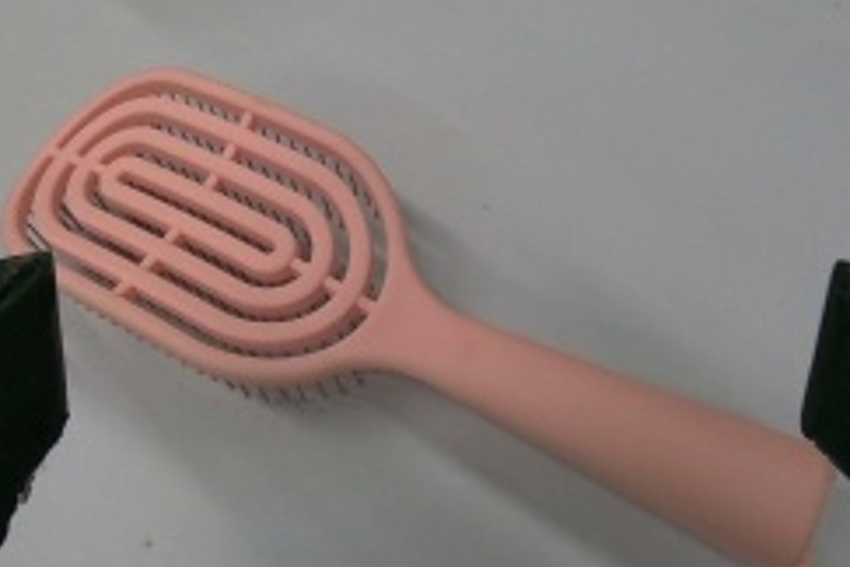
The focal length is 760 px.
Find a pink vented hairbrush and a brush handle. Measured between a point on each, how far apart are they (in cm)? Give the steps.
Pink vented hairbrush: at (211, 211), depth ≈ 20.0 cm
Brush handle: at (725, 474), depth ≈ 15.8 cm
Gap in the image plane ≈ 12.8 cm
Depth gap = 20.0 - 15.8 = 4.2 cm
Distance = √(gap in the image plane² + depth gap²) = √(12.8² + 4.2²) = 13.5 cm
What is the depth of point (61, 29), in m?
0.293
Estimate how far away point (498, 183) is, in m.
0.242
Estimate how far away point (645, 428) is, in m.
0.166
